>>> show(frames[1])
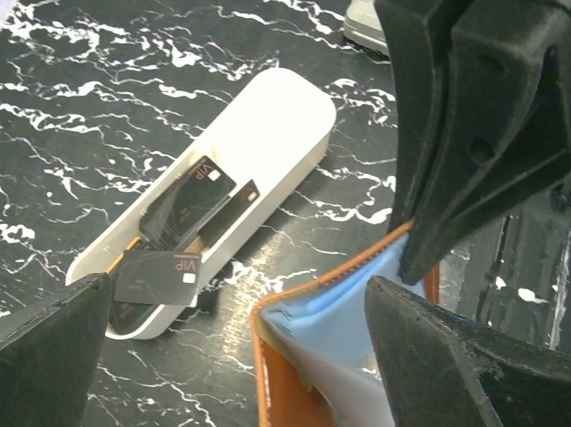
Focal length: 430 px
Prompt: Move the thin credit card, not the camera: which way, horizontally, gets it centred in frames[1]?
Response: right

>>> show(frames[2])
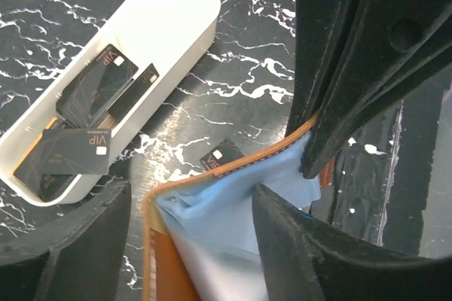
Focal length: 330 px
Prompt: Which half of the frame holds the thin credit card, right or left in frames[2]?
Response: left

